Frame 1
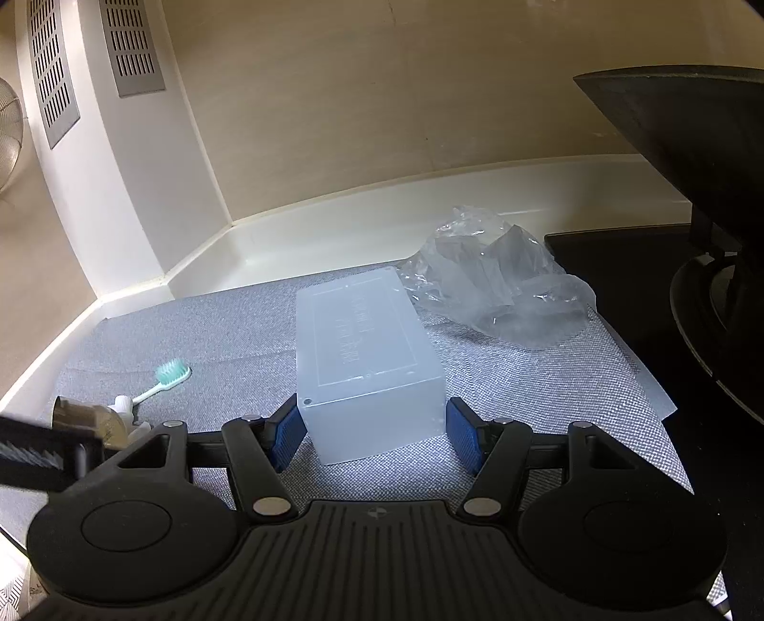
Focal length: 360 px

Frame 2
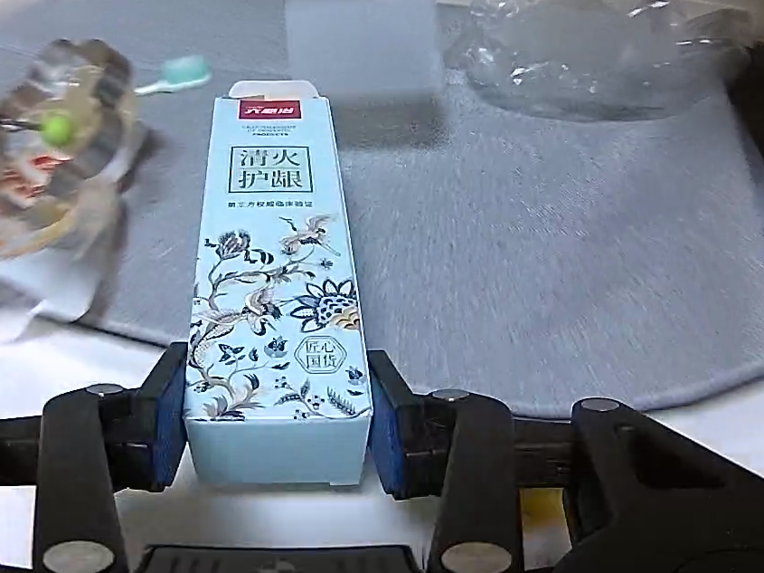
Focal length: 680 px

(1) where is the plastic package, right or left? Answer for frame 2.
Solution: left
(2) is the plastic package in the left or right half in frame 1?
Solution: right
